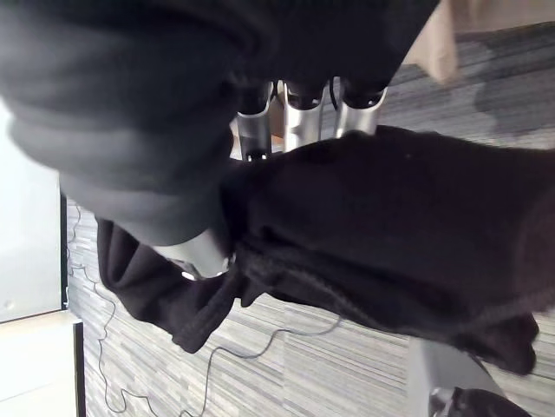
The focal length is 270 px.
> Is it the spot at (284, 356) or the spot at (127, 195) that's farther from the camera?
the spot at (284, 356)
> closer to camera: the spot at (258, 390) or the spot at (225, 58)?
the spot at (225, 58)
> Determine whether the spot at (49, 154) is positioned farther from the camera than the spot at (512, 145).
nope
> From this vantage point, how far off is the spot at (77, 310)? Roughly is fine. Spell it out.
one hundred eighty-four centimetres
